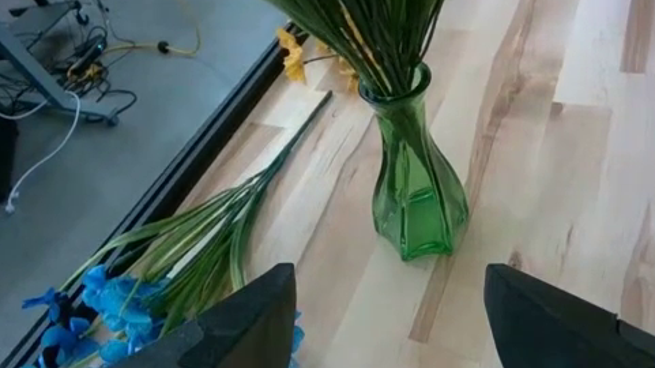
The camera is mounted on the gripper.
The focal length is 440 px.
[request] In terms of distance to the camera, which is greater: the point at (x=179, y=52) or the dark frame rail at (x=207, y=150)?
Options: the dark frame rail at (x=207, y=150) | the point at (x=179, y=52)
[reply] the point at (x=179, y=52)
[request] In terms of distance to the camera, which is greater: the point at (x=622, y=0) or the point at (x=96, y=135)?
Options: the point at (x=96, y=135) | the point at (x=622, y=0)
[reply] the point at (x=96, y=135)
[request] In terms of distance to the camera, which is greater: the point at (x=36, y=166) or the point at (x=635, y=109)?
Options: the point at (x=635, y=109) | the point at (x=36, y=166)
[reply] the point at (x=36, y=166)
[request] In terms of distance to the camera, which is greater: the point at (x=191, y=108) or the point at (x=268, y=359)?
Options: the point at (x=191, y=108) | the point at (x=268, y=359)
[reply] the point at (x=191, y=108)
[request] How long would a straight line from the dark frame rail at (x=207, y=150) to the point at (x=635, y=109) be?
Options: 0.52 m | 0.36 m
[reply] 0.36 m
